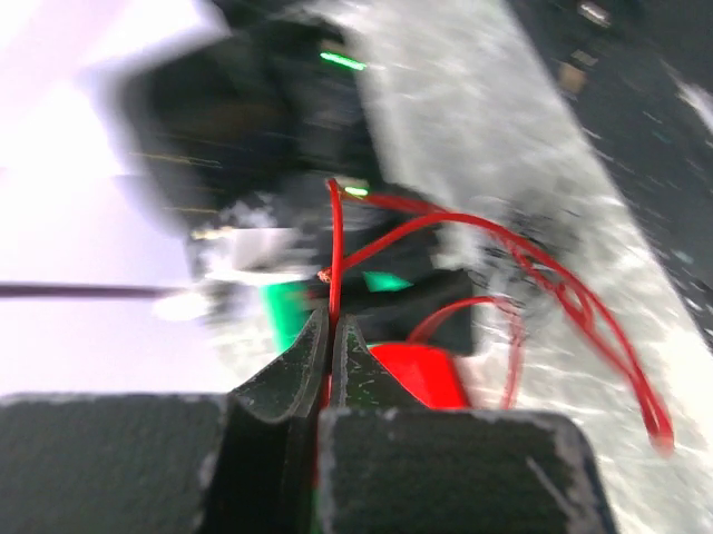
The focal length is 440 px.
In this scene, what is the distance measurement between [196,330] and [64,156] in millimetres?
393

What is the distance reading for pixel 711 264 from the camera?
0.284 meters

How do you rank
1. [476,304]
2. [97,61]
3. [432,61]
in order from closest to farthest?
[476,304] → [432,61] → [97,61]

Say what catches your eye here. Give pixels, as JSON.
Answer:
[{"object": "red cable", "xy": [337, 240]}]

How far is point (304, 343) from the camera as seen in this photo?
11.1cm

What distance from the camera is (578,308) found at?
0.345 metres

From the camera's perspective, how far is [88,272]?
2.446ft

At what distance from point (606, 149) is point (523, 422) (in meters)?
0.357

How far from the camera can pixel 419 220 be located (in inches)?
9.59

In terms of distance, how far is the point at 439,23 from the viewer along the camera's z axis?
0.429 meters

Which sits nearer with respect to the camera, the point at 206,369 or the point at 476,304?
the point at 476,304

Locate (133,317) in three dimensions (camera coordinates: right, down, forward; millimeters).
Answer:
(-388, 84, 758)

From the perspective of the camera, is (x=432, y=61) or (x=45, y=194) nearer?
(x=432, y=61)

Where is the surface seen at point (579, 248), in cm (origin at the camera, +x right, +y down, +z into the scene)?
(17.8, -1.7, 34.3)

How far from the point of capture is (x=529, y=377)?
37.7 cm

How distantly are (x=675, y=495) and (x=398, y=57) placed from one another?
1.503ft

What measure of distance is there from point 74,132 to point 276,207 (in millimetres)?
706

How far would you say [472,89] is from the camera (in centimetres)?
40.6
